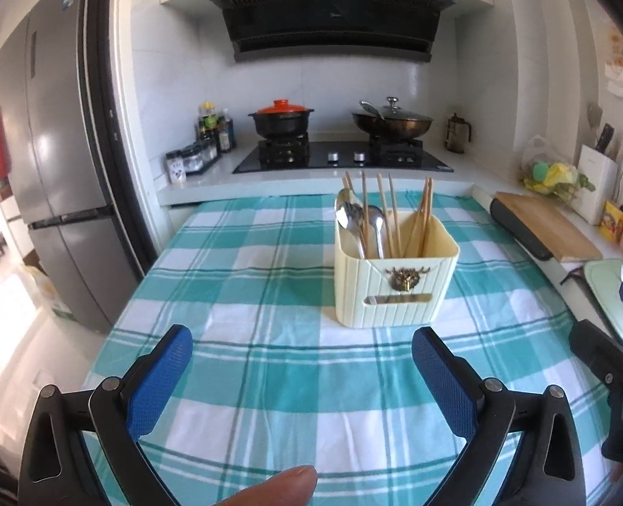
Prompt: From this vantage point, how far off is the spot at pixel 370,202? I need it in mm. No need to be exact. Don't use digits.
Response: six hundred ninety-four millimetres

Prompt: Need depth of the spot at pixel 523,304 from the camera. I need it in mm. No need to be exact. Don't use digits.
Response: three hundred sixty-two millimetres

Prompt: Work out how far the spot at pixel 253,292 is from the camera's viewpoint. I need it in mm. No need to be exact. Don't use digits.
Response: four hundred thirty-five millimetres

Prompt: From the camera's point of view, which is nearer: the spot at pixel 412,232 or the spot at pixel 303,237?
Response: the spot at pixel 412,232

